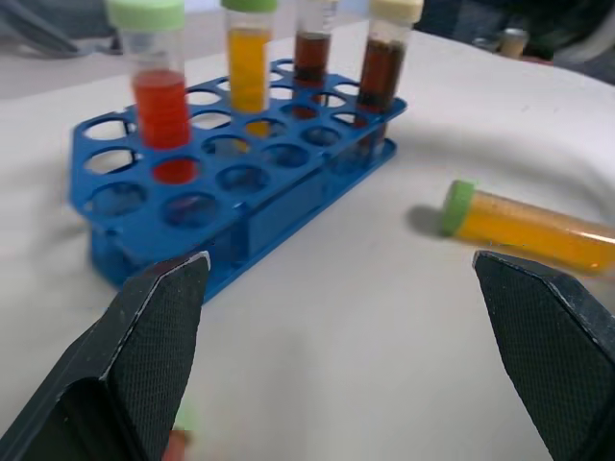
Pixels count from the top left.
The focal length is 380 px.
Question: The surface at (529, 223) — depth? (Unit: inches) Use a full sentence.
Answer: Seen from the camera, the surface at (529, 223) lies at a depth of 9.2 inches.

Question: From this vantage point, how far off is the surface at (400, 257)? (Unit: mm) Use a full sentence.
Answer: Seen from the camera, the surface at (400, 257) lies at a depth of 232 millimetres.

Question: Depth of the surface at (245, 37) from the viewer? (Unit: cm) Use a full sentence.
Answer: The range from the camera to the surface at (245, 37) is 23.4 centimetres.

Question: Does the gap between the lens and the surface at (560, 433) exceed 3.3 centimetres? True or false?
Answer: true

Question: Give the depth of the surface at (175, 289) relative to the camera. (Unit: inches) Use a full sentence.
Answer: Relative to the camera, the surface at (175, 289) sits at a depth of 3.1 inches.

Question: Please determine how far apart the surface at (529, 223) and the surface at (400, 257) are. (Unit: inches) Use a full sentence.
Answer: The distance from the surface at (529, 223) to the surface at (400, 257) is 3.3 inches.

